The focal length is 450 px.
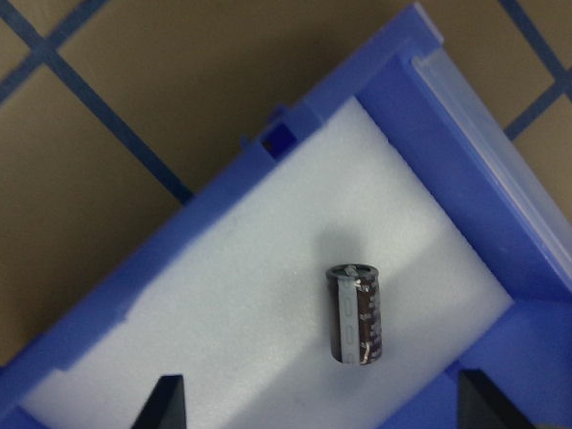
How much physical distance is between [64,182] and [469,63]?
0.26 meters

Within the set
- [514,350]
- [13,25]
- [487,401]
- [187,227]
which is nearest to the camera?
[487,401]

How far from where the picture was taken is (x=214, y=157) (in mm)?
277

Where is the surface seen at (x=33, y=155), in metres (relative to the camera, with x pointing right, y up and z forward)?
(-0.152, 0.035, 0.268)

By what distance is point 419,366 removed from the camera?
304 mm

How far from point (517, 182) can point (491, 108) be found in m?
0.08

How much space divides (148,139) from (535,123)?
25.2 centimetres

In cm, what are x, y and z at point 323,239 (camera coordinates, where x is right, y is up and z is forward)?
(2.4, -1.6, 28.4)

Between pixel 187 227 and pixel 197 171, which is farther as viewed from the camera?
pixel 197 171

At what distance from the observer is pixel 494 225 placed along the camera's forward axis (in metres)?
0.26

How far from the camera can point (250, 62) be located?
27.1 centimetres

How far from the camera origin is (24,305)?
0.28 meters

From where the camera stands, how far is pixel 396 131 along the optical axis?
0.26 m

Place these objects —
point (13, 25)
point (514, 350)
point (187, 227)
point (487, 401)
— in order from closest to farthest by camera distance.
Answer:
point (487, 401) < point (187, 227) < point (13, 25) < point (514, 350)

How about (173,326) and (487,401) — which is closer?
(487,401)

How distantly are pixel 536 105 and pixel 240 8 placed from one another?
0.660 ft

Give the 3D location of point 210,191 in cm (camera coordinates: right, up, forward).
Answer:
(-2.8, 0.9, 16.5)

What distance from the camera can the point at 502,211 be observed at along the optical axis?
0.24 m

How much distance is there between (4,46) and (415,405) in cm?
34.2

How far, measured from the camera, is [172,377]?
141 millimetres

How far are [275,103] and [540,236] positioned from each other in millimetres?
168

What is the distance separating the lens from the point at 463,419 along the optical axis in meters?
0.14

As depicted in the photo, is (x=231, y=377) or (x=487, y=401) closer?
(x=487, y=401)
